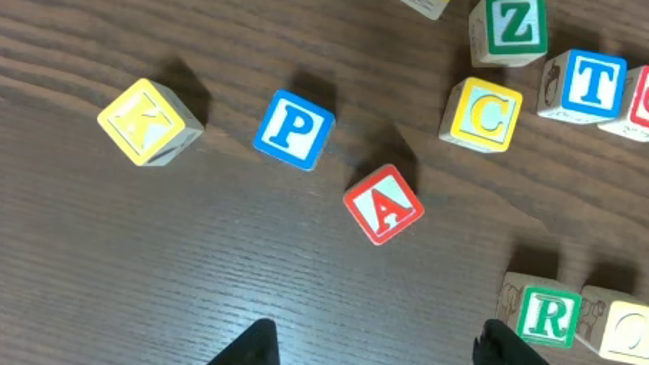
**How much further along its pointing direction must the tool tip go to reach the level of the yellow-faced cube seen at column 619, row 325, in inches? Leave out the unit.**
4.2

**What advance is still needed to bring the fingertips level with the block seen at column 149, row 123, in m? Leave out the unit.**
0.133

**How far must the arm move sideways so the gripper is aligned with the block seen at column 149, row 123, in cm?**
10.3 left

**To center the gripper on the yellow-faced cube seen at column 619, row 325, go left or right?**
right

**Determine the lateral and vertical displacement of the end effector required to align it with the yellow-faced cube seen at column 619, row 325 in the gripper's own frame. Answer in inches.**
4.9 right, 3.7 down

